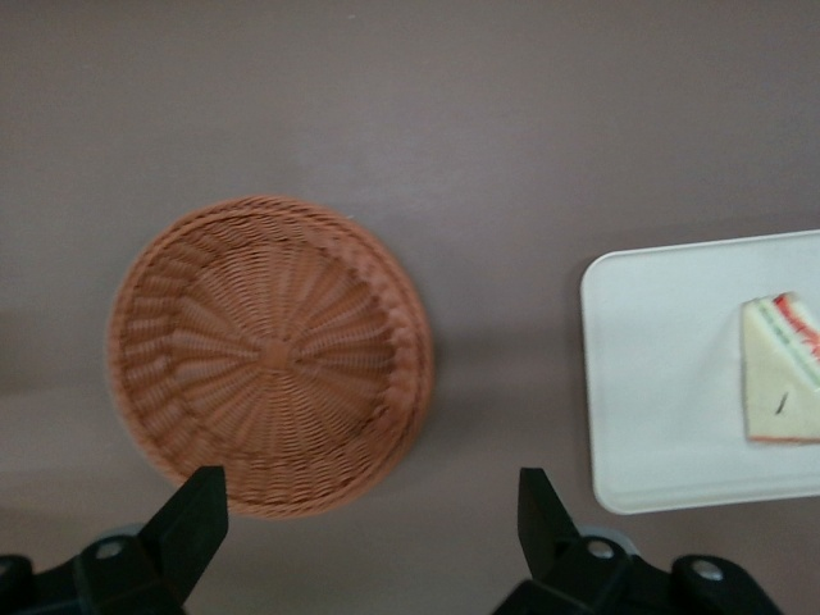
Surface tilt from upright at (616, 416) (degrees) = 90°
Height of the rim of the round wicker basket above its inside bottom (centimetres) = 4.9cm
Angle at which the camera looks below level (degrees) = 84°
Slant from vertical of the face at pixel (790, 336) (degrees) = 54°
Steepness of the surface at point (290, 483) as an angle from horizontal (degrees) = 50°
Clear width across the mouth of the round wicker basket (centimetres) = 27.4cm
